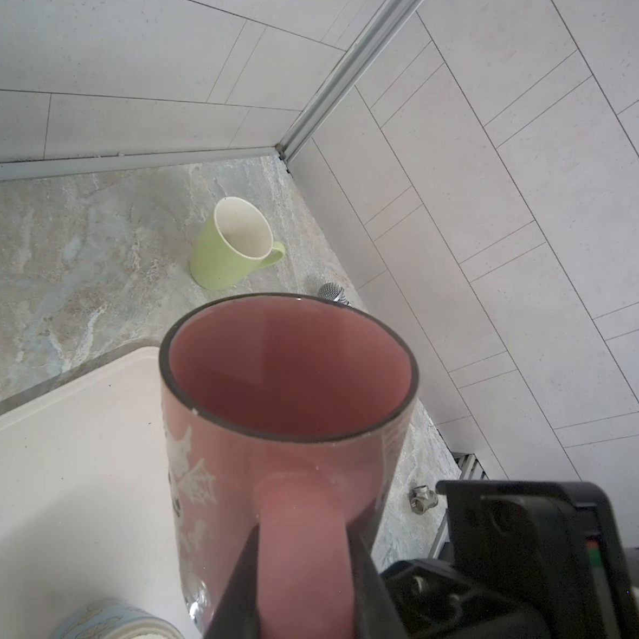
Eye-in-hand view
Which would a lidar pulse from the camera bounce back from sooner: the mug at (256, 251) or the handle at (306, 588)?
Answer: the handle
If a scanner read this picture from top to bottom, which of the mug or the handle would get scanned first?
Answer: the mug
